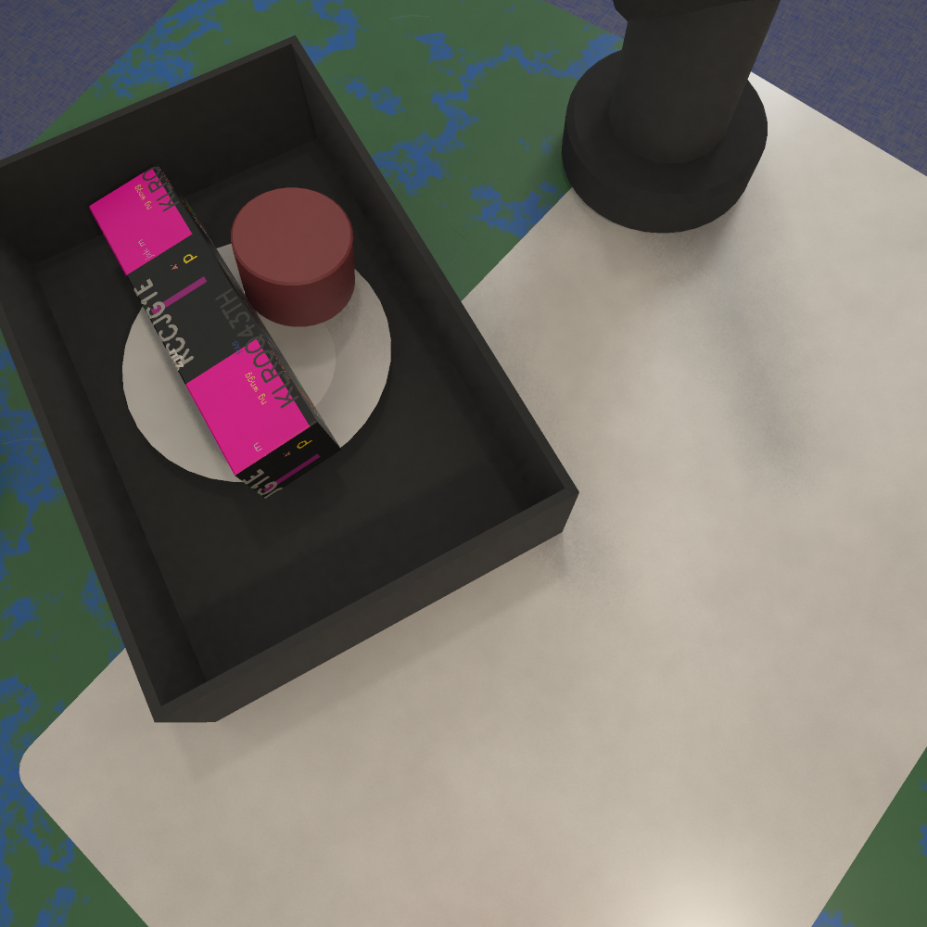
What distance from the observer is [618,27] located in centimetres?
154.0

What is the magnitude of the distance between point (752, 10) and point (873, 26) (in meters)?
1.516

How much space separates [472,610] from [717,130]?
0.293 m

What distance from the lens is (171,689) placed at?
332 mm

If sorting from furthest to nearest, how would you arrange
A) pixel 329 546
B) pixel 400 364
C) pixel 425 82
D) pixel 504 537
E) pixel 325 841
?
pixel 425 82
pixel 400 364
pixel 329 546
pixel 325 841
pixel 504 537

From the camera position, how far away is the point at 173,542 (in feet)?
1.337

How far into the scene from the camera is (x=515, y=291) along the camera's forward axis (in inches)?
17.91

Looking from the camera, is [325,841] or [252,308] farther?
[252,308]

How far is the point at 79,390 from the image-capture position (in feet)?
1.398

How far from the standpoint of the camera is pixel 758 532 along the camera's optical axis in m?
0.406

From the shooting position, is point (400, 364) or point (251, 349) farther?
point (400, 364)

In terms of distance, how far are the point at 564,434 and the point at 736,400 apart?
0.099 metres

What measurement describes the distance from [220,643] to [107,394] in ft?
0.522

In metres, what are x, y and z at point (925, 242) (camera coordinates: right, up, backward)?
(0.276, 0.132, -0.460)

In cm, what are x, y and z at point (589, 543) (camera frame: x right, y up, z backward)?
(6.6, -4.2, -40.6)

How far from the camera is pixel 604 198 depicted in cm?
45.1

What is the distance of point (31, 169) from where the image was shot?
409mm

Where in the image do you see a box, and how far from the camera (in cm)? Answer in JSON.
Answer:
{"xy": [213, 336], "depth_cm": 37.6}
